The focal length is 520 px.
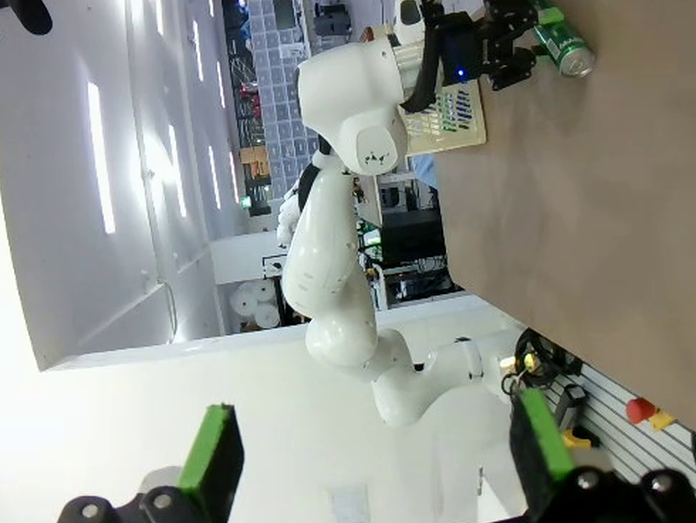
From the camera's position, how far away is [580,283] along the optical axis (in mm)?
673

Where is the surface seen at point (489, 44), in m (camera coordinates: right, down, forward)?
(0.175, -0.265, 0.578)

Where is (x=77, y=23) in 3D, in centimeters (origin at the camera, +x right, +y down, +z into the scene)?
(-189.3, -165.1, 297.9)

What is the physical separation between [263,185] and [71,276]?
4166mm

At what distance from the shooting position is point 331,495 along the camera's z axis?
7.225ft

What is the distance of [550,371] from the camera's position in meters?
1.009

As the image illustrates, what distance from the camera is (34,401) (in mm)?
2047

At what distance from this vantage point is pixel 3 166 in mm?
2034

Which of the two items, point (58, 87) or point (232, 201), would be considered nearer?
point (58, 87)

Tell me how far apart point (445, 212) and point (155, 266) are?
3.269 meters

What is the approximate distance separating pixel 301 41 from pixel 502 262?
596.1 cm

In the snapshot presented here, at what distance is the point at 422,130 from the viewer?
95.0 cm

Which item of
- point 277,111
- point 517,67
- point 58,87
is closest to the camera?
point 517,67

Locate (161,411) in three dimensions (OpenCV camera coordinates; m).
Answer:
(-0.809, 0.655, 2.073)

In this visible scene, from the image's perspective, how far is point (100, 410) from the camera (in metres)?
2.058

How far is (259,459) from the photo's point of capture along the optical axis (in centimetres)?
214.5

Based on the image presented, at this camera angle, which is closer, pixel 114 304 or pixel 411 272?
pixel 114 304

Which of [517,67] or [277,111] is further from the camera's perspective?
[277,111]

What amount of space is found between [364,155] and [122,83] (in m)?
3.972

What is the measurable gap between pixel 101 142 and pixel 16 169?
3.921 ft

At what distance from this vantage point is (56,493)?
212.2 centimetres

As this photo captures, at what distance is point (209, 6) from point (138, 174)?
4102 millimetres

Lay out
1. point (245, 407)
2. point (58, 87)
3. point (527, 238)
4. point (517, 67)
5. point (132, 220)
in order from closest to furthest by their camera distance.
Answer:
point (517, 67), point (527, 238), point (245, 407), point (58, 87), point (132, 220)
